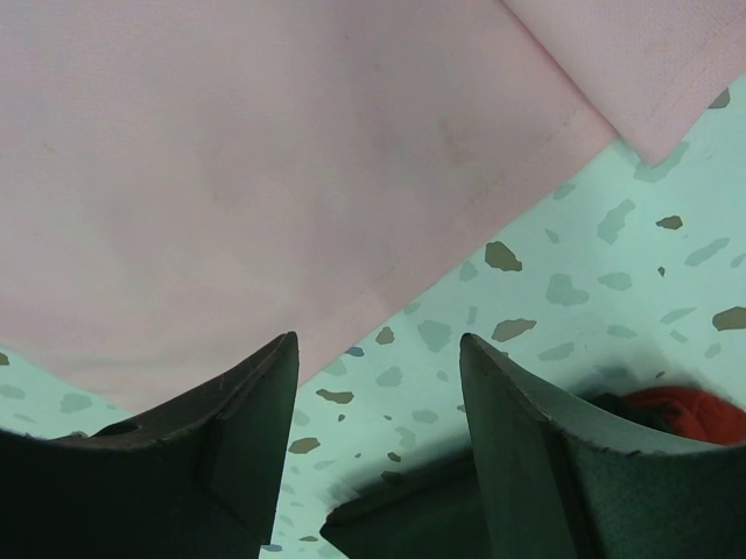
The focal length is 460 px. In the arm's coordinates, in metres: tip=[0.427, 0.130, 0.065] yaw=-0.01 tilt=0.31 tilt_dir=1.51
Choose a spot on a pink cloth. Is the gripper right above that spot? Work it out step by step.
Pink cloth: at (231, 174)
Where the gripper would land: (377, 260)
Offset right in the image ≈ -0.055 m
Offset up in the image ≈ 0.037 m
Image right, in the arm's axes = (cos(yaw), sin(yaw)) = (cos(-0.01), sin(-0.01)) = (1.000, -0.010)
Image up, in the arm's axes = (-sin(yaw), cos(yaw)) = (0.010, 1.000)
Move = offset right * image right + offset up * image up = -0.055 * (1.000, -0.010) + 0.037 * (0.010, 1.000) = (-0.055, 0.038) m
Goal = tip + move = (0.427, 0.130) + (-0.055, 0.038) = (0.372, 0.168) m
Length of the move = sqrt((-0.055)^2 + 0.038^2) = 0.067 m
Lined up (within 0.02 m)? 0.067 >= 0.02, so no
